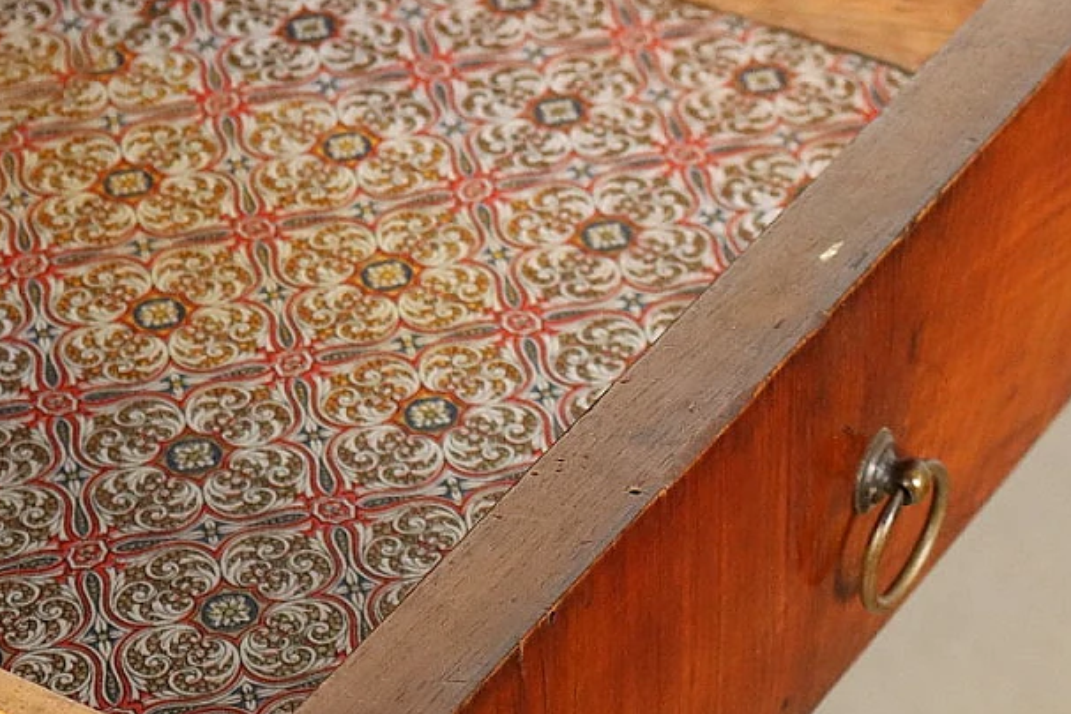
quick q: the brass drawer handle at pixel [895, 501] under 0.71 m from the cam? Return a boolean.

false

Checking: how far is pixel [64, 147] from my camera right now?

1.251 m

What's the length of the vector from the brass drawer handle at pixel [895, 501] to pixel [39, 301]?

0.237 m

